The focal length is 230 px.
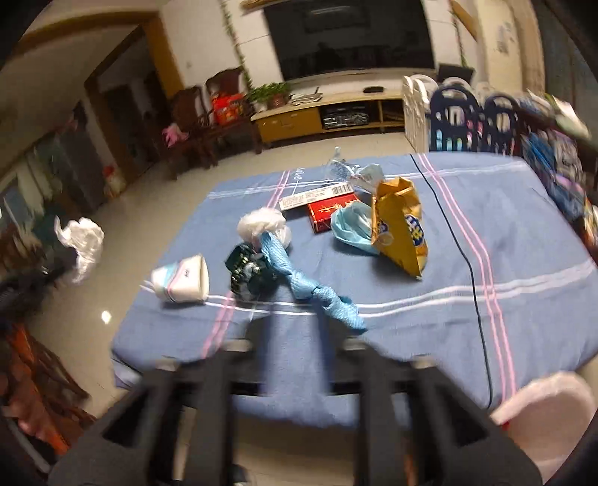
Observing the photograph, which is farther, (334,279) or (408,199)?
(334,279)

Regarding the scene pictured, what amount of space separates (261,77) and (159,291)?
8.331 feet

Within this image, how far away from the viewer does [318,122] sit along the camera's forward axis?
1.90m

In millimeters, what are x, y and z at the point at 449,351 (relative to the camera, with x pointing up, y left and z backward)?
(-111, -155, -177)

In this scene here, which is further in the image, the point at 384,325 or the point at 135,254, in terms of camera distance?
the point at 135,254

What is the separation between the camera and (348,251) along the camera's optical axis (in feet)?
1.05

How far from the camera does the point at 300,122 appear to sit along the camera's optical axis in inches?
75.82

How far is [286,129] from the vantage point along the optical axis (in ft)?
6.55

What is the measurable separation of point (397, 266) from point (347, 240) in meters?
0.08

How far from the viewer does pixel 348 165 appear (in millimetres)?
395

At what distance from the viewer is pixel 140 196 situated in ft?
8.19

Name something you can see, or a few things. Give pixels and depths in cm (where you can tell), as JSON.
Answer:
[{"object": "gold snack bag", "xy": [400, 228], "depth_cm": 23.1}, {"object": "white cup", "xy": [182, 279], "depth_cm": 30.9}, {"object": "red box", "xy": [329, 215]}, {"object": "table", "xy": [523, 232]}, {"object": "blue rag", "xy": [299, 277], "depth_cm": 27.4}, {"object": "dark wrapper", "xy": [246, 269], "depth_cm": 28.3}]

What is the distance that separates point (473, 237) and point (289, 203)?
1.022 ft

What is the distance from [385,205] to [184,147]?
2640 mm

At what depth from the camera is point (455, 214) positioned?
313mm

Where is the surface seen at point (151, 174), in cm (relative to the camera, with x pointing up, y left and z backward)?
(115.8, 244.6, -319.3)

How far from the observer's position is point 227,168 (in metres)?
2.12

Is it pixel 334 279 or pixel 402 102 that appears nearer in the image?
pixel 334 279
